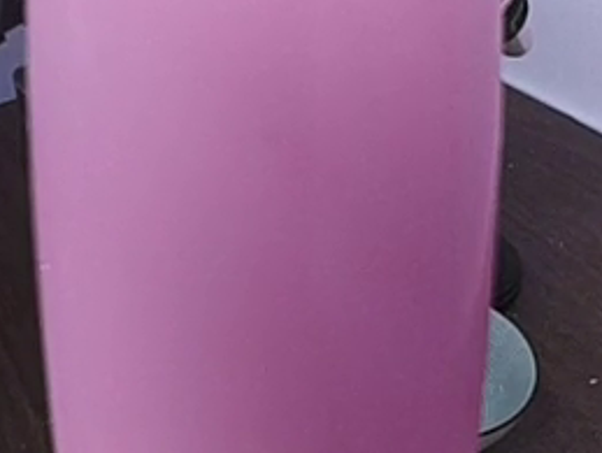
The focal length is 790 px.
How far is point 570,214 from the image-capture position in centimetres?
62.5

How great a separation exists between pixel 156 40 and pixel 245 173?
0.033 feet

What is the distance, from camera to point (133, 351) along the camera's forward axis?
53 mm

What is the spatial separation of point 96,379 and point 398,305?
22mm

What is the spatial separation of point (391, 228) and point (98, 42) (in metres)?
0.02

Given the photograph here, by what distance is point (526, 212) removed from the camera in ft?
2.04

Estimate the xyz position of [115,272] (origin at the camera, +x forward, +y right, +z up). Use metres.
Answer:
(0.052, -0.013, -0.003)

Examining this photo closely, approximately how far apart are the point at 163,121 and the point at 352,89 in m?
0.01

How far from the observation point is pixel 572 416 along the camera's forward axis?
0.45 metres

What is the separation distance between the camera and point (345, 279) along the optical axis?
0.170 ft

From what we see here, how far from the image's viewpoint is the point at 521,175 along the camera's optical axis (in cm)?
67.1

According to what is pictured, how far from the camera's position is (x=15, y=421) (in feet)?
1.41

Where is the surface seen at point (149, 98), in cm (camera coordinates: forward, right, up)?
(4.9, -1.0, 0.8)

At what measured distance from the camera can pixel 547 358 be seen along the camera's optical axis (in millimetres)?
488

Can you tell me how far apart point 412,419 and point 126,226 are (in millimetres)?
25

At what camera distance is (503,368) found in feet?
1.38

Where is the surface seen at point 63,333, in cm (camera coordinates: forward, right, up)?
(5.5, -1.7, -0.8)
